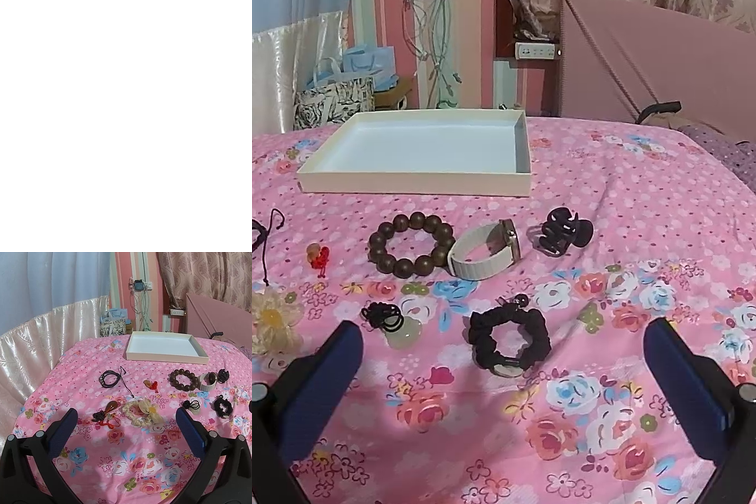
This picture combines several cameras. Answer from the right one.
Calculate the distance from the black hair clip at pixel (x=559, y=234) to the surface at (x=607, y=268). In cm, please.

~6.1 centimetres

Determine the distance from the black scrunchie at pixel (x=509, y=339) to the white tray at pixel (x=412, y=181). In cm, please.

~24.9 centimetres

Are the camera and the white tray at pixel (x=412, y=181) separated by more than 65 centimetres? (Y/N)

N

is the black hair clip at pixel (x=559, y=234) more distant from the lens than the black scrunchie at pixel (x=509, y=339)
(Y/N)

Y

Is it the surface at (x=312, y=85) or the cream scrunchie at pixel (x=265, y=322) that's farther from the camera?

the surface at (x=312, y=85)

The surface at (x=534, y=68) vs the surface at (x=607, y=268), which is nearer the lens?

the surface at (x=607, y=268)

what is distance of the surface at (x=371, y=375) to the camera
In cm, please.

~24.1 centimetres

